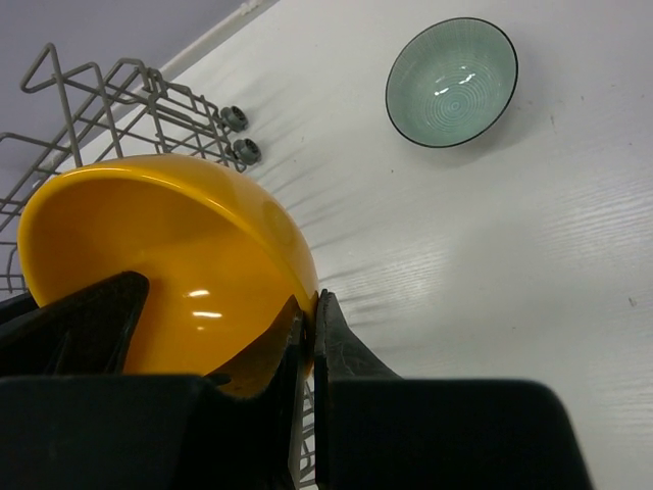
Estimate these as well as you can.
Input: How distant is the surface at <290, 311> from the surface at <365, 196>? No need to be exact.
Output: 333 millimeters
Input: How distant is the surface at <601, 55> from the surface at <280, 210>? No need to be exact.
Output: 345 millimeters
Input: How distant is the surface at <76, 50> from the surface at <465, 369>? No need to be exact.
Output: 646 millimeters
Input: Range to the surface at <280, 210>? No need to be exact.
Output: 148 millimeters
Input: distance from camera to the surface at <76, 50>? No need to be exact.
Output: 557 millimeters
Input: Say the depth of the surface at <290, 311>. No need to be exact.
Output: 121 millimeters
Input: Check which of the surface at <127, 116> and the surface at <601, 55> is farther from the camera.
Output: the surface at <127, 116>
